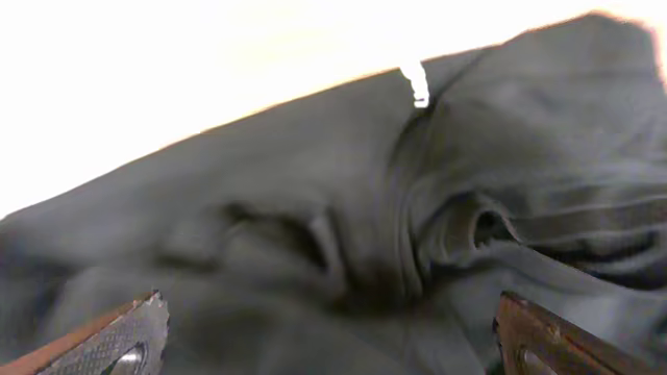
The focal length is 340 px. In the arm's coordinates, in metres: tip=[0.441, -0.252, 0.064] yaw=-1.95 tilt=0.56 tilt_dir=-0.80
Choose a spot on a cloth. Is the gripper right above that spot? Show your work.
Cloth: pixel (331, 228)
Spot straight below the gripper: (296, 265)
Gap right in the image ≈ 0.017 m
Gap up in the image ≈ 0.017 m
Image right, in the arm's axes = (cos(yaw), sin(yaw)) = (cos(-1.95), sin(-1.95)) = (-0.370, -0.929)
Image up, in the arm's axes = (-sin(yaw), cos(yaw)) = (0.929, -0.370)
Move = gap right × image right + gap up × image up = 0.017 × (-0.370, -0.929) + 0.017 × (0.929, -0.370) = (0.010, -0.022) m
Target = tip + move = (0.441, -0.252) + (0.010, -0.022) = (0.451, -0.274) m
Length of the move = √(0.010² + (-0.022)²) = 0.024 m
Lined up (within 0.02 m)? 0.024 ≥ 0.02, so no
